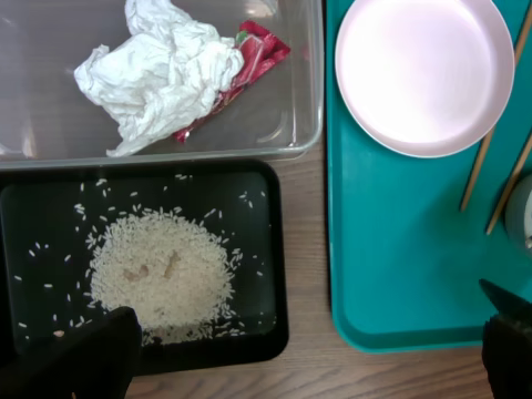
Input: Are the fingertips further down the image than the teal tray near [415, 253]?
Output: Yes.
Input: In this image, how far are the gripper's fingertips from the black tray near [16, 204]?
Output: About 14.3 in.
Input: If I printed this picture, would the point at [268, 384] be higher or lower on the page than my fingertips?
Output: Lower.
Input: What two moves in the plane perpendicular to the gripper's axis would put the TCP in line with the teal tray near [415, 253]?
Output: Right 4.3 in; down 5.8 in.
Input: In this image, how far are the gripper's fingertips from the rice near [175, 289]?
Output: About 11.7 in.
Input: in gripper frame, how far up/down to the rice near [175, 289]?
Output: Down 6.4 in.
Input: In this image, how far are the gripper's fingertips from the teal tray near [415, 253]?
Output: About 12.2 in.
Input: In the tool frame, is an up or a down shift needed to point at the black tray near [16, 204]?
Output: Down.
